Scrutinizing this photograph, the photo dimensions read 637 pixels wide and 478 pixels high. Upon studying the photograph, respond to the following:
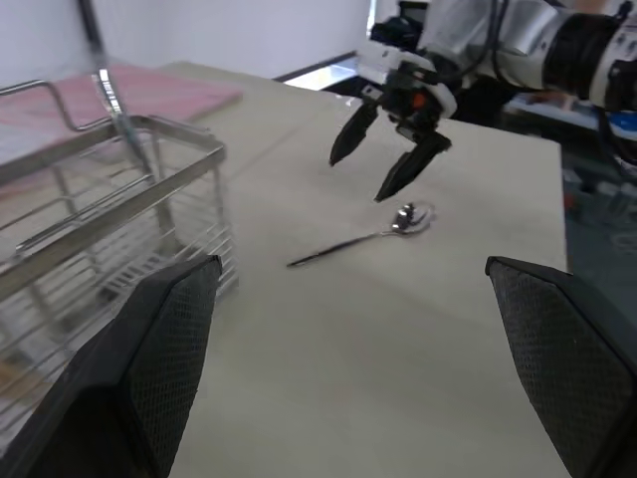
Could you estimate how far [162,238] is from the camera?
0.248 metres

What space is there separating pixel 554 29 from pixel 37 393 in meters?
0.436

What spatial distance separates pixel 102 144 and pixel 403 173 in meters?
0.236

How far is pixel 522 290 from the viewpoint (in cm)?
8.6

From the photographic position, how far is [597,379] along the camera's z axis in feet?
0.201

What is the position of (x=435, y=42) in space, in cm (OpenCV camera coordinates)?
(10.5, -17.8, 35.3)

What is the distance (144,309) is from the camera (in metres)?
0.067

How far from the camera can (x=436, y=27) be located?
0.355 metres

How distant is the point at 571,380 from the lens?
68 millimetres

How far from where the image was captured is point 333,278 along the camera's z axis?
1.174ft

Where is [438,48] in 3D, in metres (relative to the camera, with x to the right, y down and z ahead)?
(0.107, -0.171, 0.350)

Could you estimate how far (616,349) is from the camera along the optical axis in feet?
0.193

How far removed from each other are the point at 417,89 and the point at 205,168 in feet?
0.641

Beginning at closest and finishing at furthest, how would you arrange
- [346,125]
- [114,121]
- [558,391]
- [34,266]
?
[558,391]
[34,266]
[114,121]
[346,125]

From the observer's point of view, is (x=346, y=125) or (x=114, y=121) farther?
(x=346, y=125)

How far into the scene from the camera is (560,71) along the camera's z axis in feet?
1.022

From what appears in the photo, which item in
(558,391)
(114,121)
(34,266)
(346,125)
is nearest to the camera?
(558,391)

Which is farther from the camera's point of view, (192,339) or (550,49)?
(550,49)

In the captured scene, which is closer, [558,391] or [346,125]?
[558,391]

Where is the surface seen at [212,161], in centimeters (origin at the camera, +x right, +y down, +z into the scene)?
(-6.7, -4.9, 24.8)

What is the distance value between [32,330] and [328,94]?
665 millimetres

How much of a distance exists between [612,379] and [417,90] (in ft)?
1.031

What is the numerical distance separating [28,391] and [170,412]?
0.643 ft
